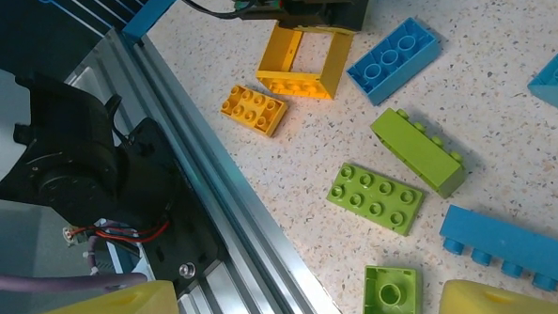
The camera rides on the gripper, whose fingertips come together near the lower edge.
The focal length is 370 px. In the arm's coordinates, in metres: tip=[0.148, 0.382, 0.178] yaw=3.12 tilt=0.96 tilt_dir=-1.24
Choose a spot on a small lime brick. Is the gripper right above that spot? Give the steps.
Small lime brick: at (394, 292)
Spot straight below the gripper: (419, 313)
Error right in the image ≈ -0.014 m
Error up in the image ≈ 0.013 m
Image right, in the arm's axes = (cos(yaw), sin(yaw)) = (cos(3.12), sin(3.12)) = (-1.000, 0.022)
Image up, in the arm's axes = (-sin(yaw), cos(yaw)) = (-0.022, -1.000)
Move = error right * image right + error up * image up = -0.014 * (-1.000, 0.022) + 0.013 * (-0.022, -1.000) = (0.014, -0.013) m
Target = tip + move = (0.148, 0.382) + (0.014, -0.013) = (0.162, 0.369) m
Length of the move = sqrt(0.014^2 + (-0.013)^2) = 0.019 m
Lined up (within 0.02 m)? 0.019 < 0.02, so yes
